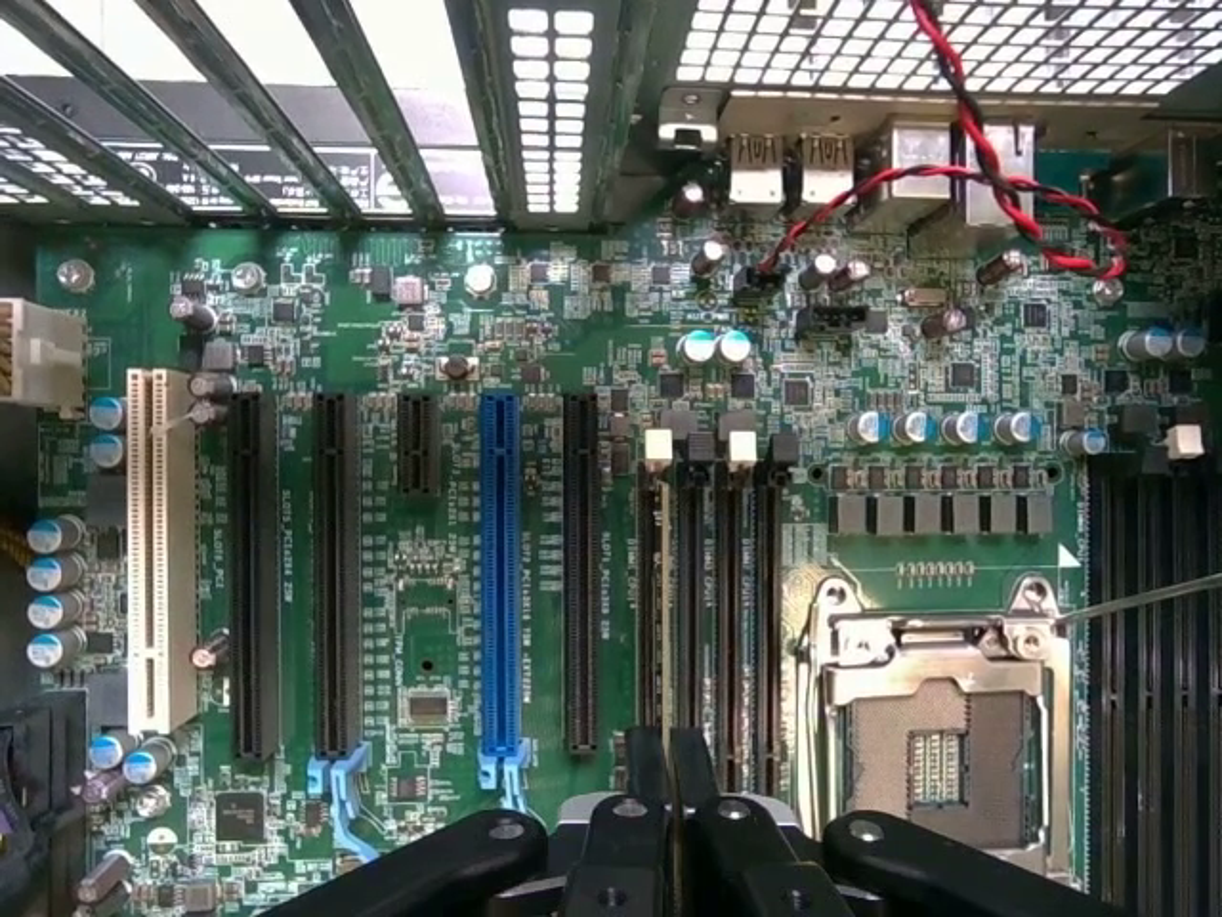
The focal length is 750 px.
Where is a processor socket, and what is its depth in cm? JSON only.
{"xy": [940, 715], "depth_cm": 20.1}
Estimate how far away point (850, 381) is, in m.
0.202
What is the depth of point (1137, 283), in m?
0.208
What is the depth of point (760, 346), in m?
0.200
